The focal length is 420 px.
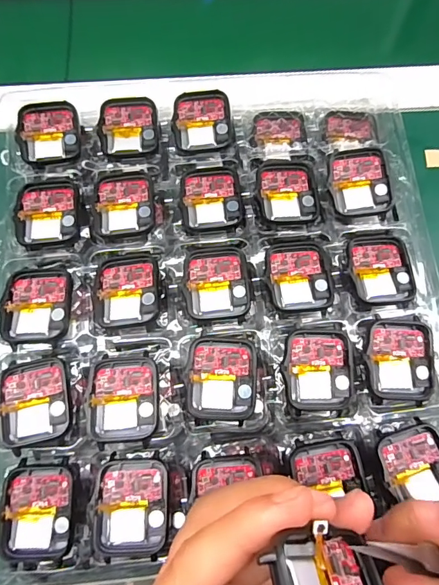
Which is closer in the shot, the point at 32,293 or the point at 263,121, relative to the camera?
the point at 32,293

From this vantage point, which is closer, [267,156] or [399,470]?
[399,470]

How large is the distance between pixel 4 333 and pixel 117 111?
158 mm

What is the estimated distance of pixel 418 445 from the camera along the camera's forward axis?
0.729 ft

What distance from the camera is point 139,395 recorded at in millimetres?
228

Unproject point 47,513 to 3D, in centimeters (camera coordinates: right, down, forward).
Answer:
(-8.7, 11.2, 21.7)

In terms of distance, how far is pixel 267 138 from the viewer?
0.936 ft

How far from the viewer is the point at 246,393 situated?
0.742 feet

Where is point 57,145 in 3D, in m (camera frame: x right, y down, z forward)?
(-0.105, -0.096, 0.273)

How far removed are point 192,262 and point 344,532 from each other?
156mm

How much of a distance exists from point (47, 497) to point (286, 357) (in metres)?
0.143

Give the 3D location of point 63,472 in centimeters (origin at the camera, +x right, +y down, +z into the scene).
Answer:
(-8.1, 9.3, 22.1)

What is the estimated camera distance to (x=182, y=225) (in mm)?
260

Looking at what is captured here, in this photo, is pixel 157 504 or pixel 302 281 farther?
pixel 302 281

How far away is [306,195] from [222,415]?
142 millimetres

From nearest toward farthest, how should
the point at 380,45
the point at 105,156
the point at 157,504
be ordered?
1. the point at 157,504
2. the point at 105,156
3. the point at 380,45

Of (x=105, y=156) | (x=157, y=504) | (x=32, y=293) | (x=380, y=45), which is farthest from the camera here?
(x=380, y=45)

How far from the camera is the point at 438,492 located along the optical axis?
21.5cm

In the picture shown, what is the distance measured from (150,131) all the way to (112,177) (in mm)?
41

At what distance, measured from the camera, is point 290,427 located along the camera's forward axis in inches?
9.22

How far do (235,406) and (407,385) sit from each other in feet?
0.314

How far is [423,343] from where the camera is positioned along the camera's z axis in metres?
0.231

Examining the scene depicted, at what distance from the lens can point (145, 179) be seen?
0.264 metres
